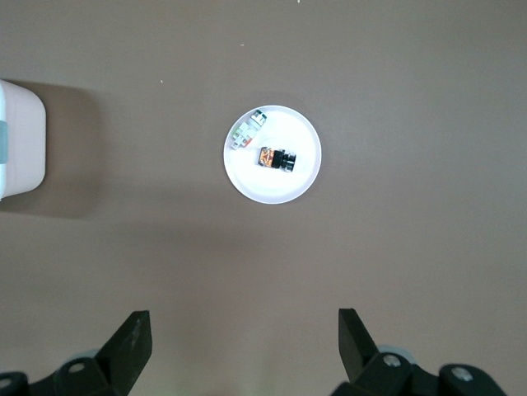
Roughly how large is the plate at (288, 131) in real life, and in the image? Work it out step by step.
Real size ~ 18.5 cm
Opposite edges: (272, 105), (272, 203)
Size in pixels = 203 - 105 = 98 px
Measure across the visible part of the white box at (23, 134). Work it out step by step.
Real size ~ 18.4 cm
Opposite edges: (23, 88), (23, 192)
Size in pixels = 192 - 88 = 104 px
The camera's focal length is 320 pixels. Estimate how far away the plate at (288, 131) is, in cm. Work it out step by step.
Depth = focal length * real size / size in pixels = 320 * 18.5 / 98 = 60.4 cm
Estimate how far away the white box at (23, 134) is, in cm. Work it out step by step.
Depth = focal length * real size / size in pixels = 320 * 18.4 / 104 = 56.6 cm
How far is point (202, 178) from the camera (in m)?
0.628
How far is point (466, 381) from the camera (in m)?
0.091
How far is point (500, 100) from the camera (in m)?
0.593
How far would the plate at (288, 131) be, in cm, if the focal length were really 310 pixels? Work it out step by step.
Depth = focal length * real size / size in pixels = 310 * 18.5 / 98 = 58.5 cm
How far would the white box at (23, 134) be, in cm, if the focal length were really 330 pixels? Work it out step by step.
Depth = focal length * real size / size in pixels = 330 * 18.4 / 104 = 58.4 cm
